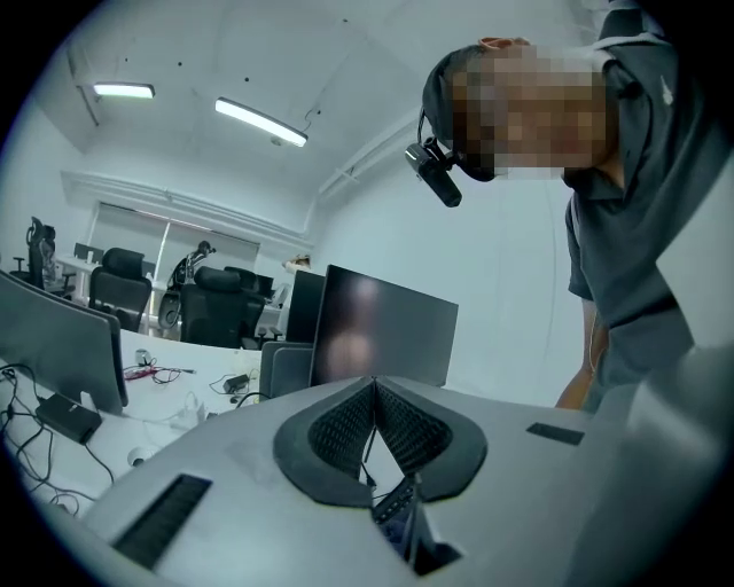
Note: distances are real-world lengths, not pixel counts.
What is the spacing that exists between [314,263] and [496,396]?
2.946 m

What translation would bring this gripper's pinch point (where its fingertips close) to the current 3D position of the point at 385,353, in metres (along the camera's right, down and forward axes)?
(0.036, 0.105, 0.328)

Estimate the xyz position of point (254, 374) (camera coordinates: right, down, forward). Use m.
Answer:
(-0.477, 0.337, 0.602)

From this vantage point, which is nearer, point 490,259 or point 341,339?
point 341,339

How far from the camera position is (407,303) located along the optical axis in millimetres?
490

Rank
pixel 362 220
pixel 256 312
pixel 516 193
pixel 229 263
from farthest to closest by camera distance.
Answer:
pixel 229 263 → pixel 362 220 → pixel 256 312 → pixel 516 193

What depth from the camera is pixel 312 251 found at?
308.0cm

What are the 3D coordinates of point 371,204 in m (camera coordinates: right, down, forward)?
(0.023, -1.102, 2.006)

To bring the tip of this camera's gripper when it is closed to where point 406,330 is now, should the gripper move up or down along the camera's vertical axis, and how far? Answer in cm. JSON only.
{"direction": "down", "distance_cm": 5.6}

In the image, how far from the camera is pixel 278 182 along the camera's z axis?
89.73 inches

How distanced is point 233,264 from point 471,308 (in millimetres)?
3322

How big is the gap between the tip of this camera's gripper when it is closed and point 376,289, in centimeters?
31.0

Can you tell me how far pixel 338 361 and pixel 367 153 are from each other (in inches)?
84.89

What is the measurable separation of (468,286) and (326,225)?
2.585 metres

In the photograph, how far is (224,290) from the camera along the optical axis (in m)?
1.078

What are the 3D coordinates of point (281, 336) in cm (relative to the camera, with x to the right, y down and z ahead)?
(-87.3, 43.3, 159.0)

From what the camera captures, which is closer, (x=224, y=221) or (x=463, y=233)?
(x=463, y=233)

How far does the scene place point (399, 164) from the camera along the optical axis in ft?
5.736

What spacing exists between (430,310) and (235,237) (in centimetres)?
319.2

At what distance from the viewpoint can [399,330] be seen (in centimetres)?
46.9

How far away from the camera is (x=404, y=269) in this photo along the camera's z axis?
4.731 feet

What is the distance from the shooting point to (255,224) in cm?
225.8

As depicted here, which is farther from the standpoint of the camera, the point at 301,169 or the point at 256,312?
the point at 301,169

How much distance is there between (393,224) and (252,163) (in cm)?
241.5

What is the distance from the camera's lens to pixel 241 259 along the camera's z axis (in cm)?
251.9

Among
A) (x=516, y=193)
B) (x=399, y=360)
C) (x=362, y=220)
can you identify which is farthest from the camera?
(x=362, y=220)

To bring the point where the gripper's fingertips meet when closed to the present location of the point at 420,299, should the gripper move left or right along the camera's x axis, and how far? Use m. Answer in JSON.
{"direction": "right", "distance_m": 0.153}
